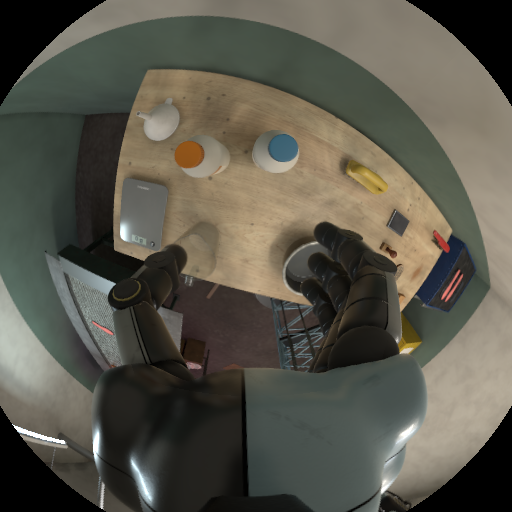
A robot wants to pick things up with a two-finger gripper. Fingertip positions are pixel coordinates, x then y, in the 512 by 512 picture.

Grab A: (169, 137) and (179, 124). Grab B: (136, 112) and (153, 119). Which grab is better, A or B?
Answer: B

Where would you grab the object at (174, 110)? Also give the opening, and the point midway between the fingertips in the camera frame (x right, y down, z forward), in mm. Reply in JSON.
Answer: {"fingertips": [[139, 132], [157, 101]], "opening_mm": 87, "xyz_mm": [-253, -325, 271]}

